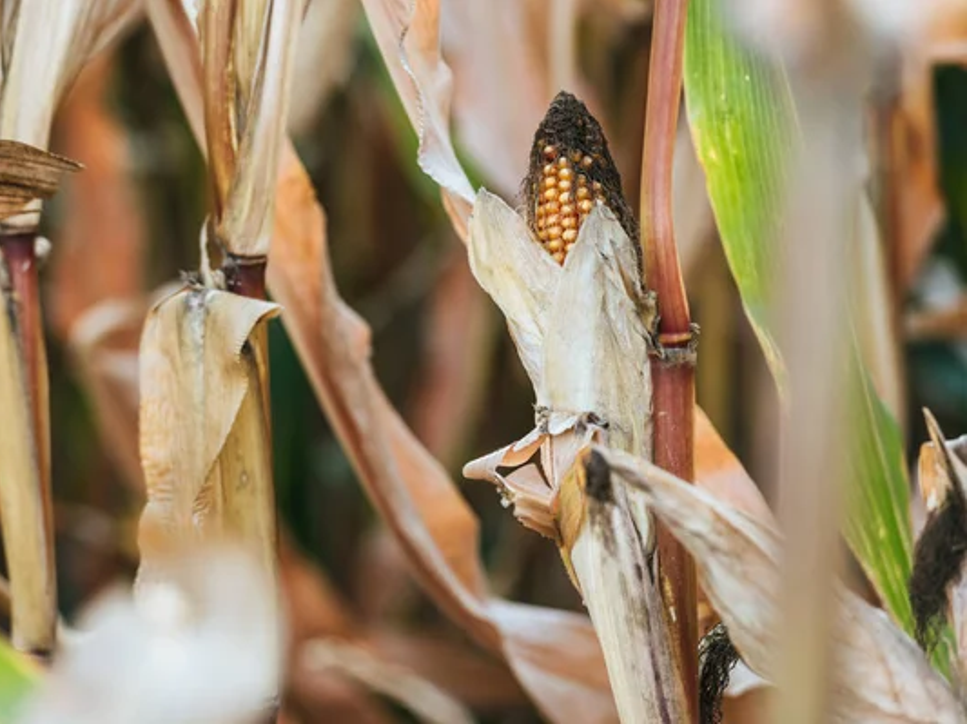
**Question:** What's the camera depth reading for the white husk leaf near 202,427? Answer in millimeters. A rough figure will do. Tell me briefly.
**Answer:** Approximately 970 millimetres.

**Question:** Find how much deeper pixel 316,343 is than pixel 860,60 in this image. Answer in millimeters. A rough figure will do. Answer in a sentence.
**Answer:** It's 530 millimetres deeper.

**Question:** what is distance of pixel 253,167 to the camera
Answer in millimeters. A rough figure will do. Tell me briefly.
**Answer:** Depth: 972 millimetres.

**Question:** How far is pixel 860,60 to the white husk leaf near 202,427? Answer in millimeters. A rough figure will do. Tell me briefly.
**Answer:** approx 453 millimetres

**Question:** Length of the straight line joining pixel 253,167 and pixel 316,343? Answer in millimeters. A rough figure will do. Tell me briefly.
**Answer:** Around 179 millimetres, point to point.

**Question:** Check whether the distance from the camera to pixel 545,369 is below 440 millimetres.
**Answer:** No.

